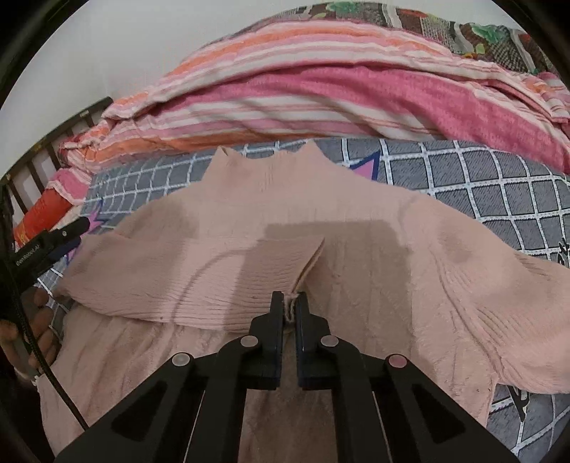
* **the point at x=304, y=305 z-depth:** 10.9 cm
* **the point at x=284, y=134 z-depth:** 25.5 cm
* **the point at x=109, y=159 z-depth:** 39.9 cm
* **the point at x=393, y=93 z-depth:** 17.3 cm
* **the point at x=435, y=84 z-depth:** 15.1 cm
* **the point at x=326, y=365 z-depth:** 7.2 cm
